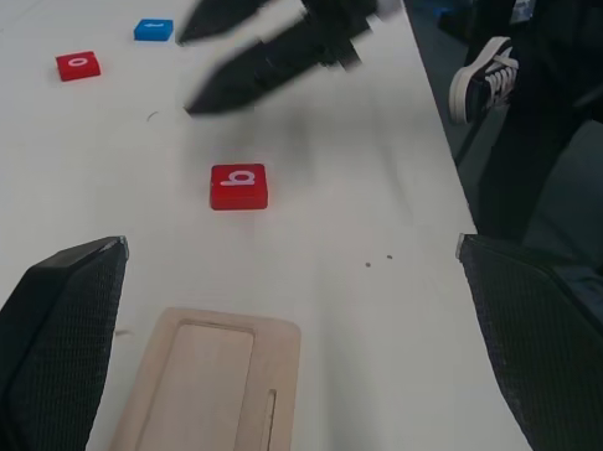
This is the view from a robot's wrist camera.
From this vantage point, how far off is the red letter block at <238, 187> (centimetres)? 26.6 centimetres
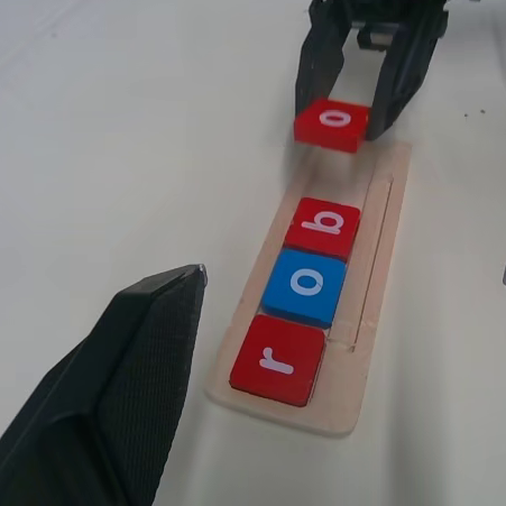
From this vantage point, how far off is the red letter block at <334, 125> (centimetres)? 19.5 centimetres
